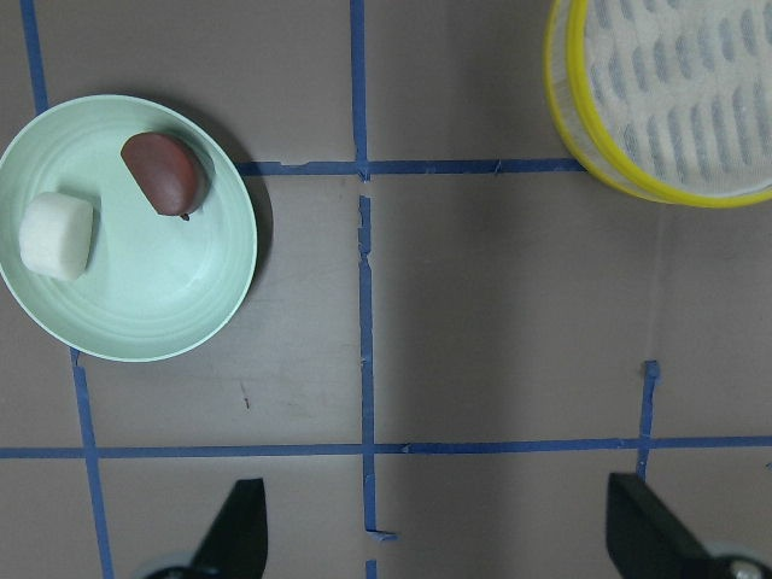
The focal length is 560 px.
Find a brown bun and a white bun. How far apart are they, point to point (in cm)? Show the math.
Brown bun: at (162, 171), depth ≈ 39.2 cm
White bun: at (56, 235), depth ≈ 40.3 cm
Offset across the image ≈ 9.2 cm
Depth offset = 40.3 - 39.2 = 1.1 cm
Total distance = √(offset across the image² + depth offset²) = √(9.2² + 1.1²) = 9.3 cm
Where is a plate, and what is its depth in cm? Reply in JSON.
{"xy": [182, 303], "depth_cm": 45.0}
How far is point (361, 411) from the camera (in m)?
0.480
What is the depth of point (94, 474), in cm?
49.0
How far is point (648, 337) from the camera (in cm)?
46.8
